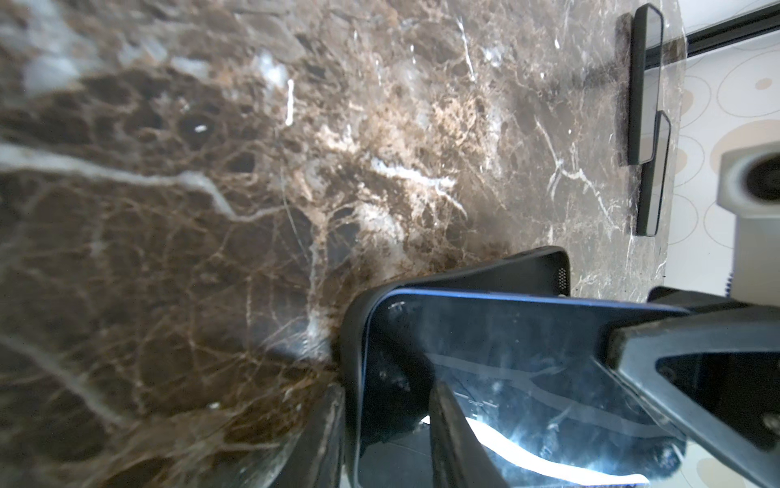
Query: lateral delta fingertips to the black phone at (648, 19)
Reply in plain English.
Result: Taken left-right from the claw, the black phone at (648, 19) is located 10.7 inches to the right.
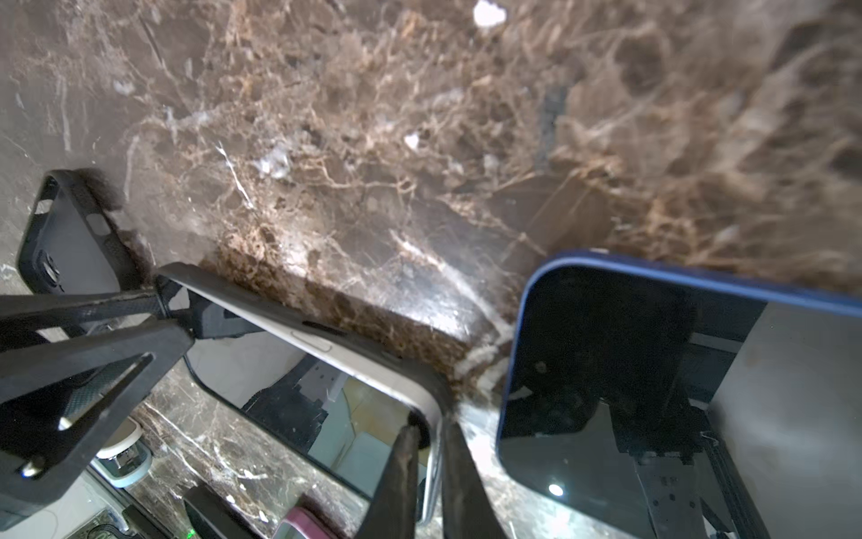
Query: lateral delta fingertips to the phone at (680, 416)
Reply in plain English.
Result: Taken left-right from the claw, the phone at (680, 416) is located 2.2 inches to the right.
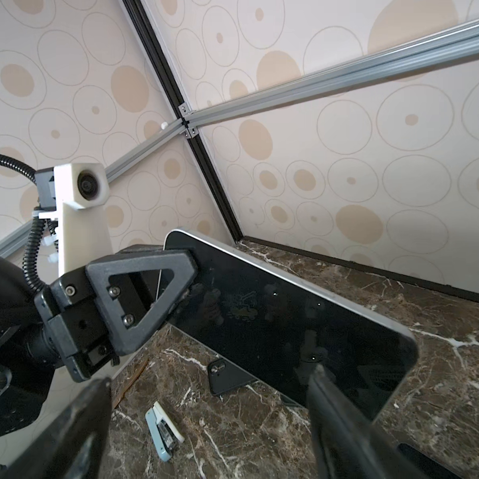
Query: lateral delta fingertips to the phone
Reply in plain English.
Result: Taken left-right from the claw, the phone is located 1.5 inches to the right.
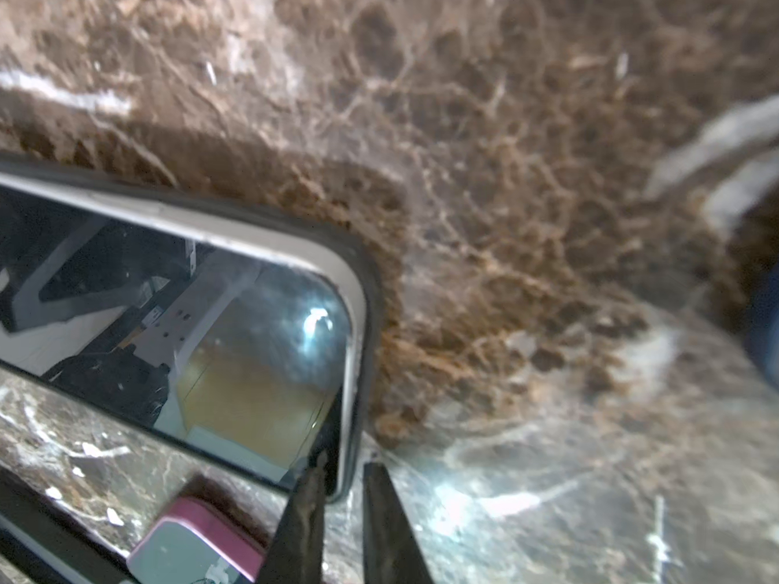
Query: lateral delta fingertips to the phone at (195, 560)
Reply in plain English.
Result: Taken left-right from the claw, the phone at (195, 560) is located 2.0 inches to the left.
